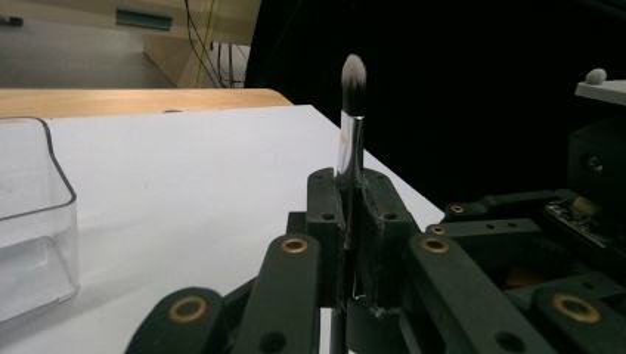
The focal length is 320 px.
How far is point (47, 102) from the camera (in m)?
0.376
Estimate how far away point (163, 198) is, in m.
0.303
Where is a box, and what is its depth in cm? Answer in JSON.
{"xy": [37, 195], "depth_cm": 20.6}
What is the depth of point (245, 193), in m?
0.352
